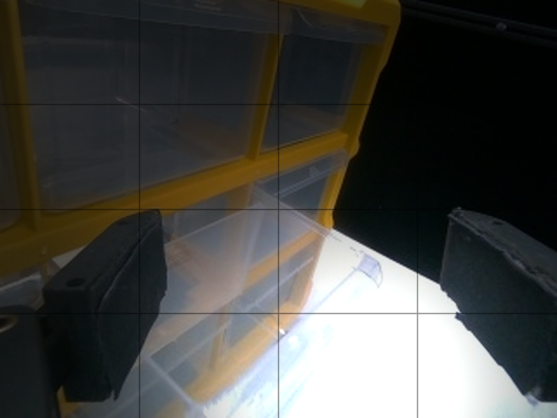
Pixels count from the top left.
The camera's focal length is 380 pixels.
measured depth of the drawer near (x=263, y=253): 232 millimetres
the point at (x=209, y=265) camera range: 208 millimetres
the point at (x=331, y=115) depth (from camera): 288 millimetres
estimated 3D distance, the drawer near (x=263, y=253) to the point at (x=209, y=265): 38 millimetres
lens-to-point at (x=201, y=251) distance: 196 millimetres
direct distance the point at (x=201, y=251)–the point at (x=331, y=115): 153 millimetres
